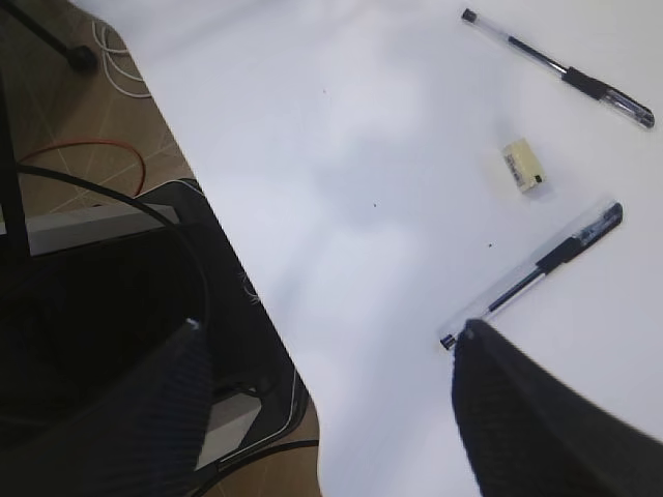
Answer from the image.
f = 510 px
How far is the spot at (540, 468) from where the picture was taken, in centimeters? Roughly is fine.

8 cm.

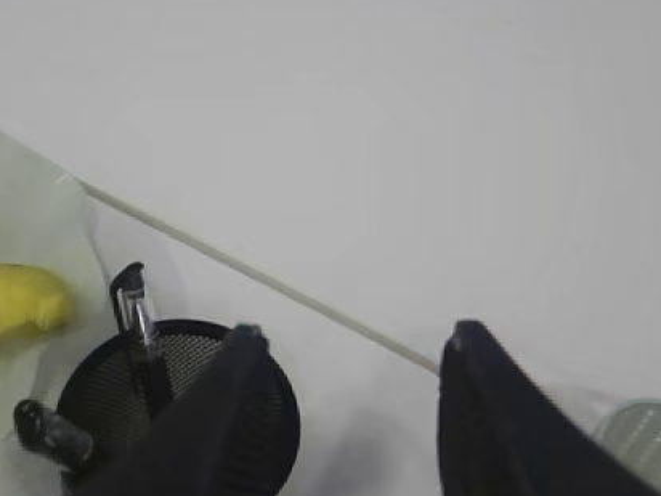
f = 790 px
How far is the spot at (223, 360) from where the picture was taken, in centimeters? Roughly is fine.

11 cm.

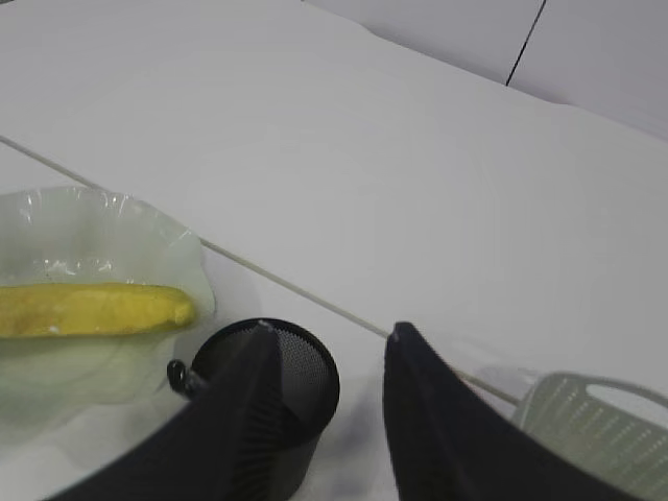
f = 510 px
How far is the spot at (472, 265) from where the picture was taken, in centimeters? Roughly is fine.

53 cm.

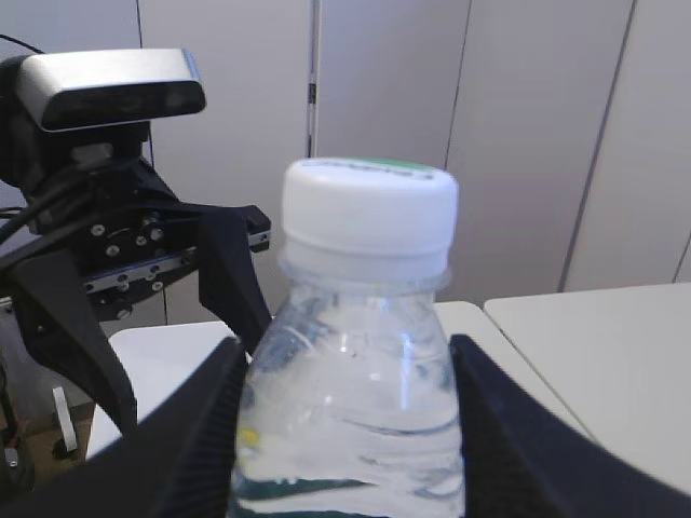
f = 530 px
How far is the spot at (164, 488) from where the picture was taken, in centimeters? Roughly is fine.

7 cm.

